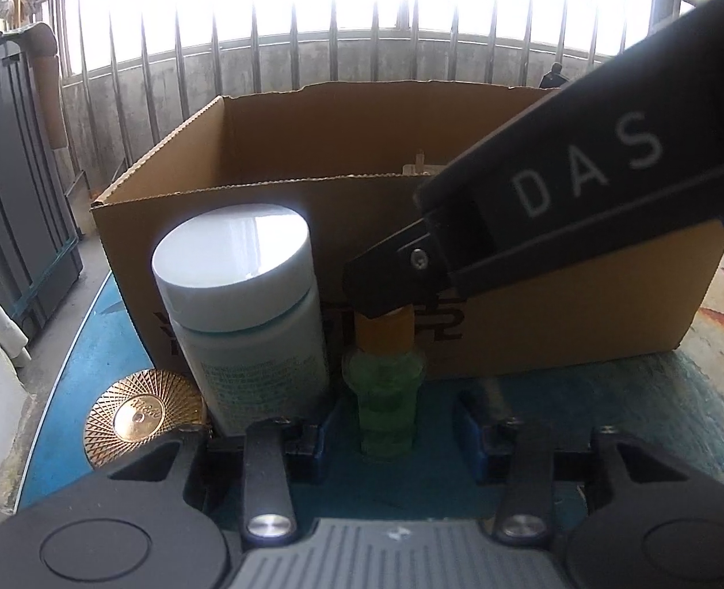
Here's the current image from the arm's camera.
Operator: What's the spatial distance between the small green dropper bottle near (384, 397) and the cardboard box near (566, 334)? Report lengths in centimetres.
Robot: 10.4 cm
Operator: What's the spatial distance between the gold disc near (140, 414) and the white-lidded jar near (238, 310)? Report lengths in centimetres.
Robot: 7.5 cm
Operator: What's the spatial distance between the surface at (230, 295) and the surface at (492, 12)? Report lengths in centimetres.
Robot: 163.4 cm
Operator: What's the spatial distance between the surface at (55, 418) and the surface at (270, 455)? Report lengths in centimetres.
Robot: 18.5 cm
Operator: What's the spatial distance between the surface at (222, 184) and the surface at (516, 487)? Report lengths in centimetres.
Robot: 28.5 cm
